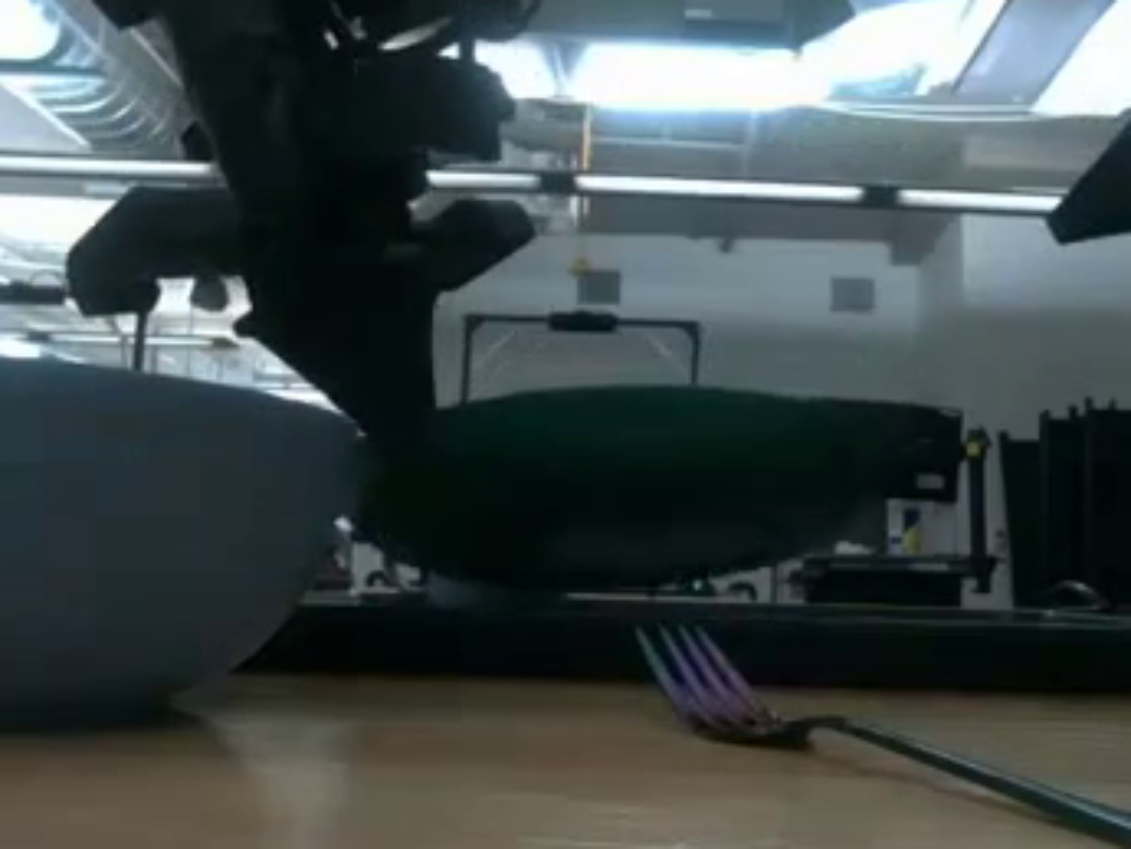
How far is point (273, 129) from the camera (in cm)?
36.4
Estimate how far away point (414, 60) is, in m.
0.340
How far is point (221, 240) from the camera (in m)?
0.323
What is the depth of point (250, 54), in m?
0.374
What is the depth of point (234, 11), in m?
0.374
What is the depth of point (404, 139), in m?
0.343
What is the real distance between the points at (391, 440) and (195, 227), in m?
0.107
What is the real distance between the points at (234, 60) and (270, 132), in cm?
2.8
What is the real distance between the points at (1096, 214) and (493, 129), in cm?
23.6
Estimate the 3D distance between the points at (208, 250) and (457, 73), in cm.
10.0
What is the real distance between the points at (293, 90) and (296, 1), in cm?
4.5
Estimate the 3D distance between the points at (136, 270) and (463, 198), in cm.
14.9
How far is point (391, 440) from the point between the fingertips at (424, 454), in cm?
1.3
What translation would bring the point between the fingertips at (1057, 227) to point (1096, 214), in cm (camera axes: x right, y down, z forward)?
0.9, -0.1, -1.8
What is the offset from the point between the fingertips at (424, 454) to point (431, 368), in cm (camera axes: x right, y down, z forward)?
0.2, -3.2, 0.3
